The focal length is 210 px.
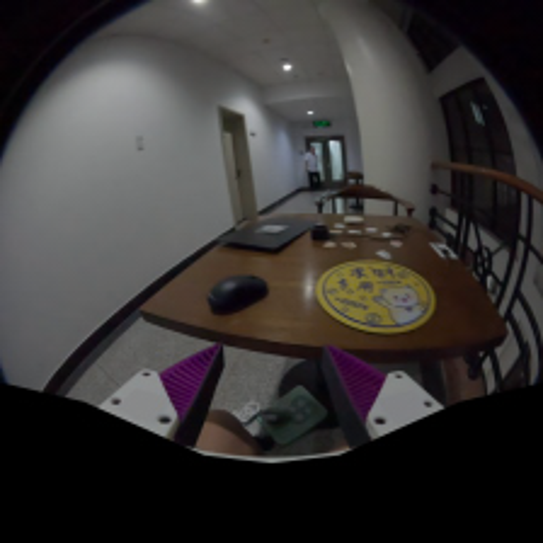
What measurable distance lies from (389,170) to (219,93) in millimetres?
2446

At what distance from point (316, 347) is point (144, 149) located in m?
1.898

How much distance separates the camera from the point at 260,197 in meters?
3.507

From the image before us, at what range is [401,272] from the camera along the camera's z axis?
29.8 cm

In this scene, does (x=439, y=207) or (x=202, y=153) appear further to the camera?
(x=202, y=153)

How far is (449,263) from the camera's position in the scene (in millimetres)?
303

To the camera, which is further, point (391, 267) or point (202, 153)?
point (202, 153)

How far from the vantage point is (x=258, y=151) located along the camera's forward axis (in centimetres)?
327.8

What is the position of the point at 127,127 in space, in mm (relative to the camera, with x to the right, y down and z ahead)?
(-1142, -1133, 1047)

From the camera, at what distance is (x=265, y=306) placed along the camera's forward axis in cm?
27.5

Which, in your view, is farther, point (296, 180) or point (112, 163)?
point (296, 180)

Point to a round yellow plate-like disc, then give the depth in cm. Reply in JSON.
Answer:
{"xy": [376, 296], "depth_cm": 25.5}

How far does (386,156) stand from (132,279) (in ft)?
6.823

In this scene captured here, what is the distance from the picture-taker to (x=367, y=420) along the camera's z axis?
65 millimetres

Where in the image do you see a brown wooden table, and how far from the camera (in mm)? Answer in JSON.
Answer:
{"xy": [279, 311], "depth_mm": 262}

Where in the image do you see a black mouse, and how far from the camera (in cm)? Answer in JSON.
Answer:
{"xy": [236, 292], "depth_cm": 27.1}

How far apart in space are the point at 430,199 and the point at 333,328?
138.2cm

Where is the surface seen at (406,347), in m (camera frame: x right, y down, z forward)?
(0.136, 0.078, 0.173)

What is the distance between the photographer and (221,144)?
2321 millimetres

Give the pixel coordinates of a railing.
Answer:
(486, 243)

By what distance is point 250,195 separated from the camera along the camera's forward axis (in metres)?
3.266
